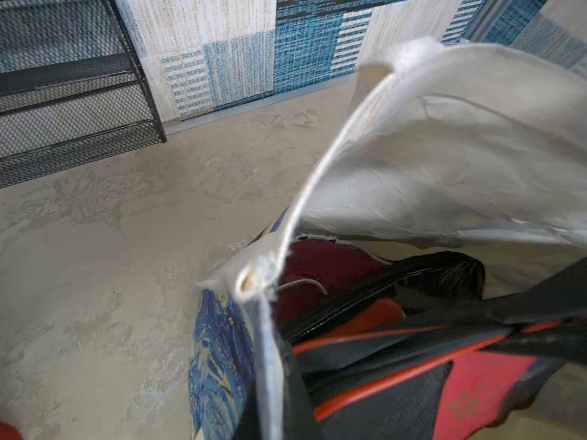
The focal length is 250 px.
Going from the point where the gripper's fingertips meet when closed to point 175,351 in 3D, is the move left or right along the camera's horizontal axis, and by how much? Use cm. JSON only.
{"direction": "left", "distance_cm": 13.8}

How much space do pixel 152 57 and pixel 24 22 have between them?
0.136m

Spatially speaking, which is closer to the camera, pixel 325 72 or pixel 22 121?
pixel 22 121

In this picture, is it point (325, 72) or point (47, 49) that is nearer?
point (47, 49)

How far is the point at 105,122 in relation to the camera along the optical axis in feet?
1.240

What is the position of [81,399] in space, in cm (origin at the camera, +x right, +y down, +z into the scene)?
(-23.6, 18.8, 26.5)

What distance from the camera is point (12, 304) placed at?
0.288 metres

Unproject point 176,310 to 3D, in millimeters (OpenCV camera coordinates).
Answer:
(-152, 109, 313)

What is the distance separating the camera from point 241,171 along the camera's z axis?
0.405 m

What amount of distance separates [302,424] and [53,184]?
1.588 feet

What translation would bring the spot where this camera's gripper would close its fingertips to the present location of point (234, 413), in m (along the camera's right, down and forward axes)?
(-0.034, 0.075, 0.071)

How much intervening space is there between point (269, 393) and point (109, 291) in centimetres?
34.0

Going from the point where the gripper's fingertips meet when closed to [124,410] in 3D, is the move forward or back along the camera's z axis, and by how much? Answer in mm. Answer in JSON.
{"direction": "forward", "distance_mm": 171}

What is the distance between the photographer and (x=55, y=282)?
30.5 centimetres

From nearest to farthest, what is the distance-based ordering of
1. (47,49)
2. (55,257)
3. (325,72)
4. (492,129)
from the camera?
(492,129), (47,49), (55,257), (325,72)

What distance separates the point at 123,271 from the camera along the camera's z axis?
12.67 inches

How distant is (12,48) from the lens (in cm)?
26.0

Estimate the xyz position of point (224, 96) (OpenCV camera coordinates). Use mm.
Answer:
(-134, -223, 462)

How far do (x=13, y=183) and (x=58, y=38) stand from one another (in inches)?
8.66

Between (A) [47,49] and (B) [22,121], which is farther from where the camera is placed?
(B) [22,121]

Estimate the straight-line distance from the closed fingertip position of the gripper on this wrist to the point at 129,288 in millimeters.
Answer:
306

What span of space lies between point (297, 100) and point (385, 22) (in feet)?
0.800

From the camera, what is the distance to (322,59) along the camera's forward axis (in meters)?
0.508

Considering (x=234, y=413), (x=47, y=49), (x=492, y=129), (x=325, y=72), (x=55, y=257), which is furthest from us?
(x=325, y=72)

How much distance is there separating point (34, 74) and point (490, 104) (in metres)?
0.466

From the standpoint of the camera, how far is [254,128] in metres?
0.444

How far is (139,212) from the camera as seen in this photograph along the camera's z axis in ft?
1.172
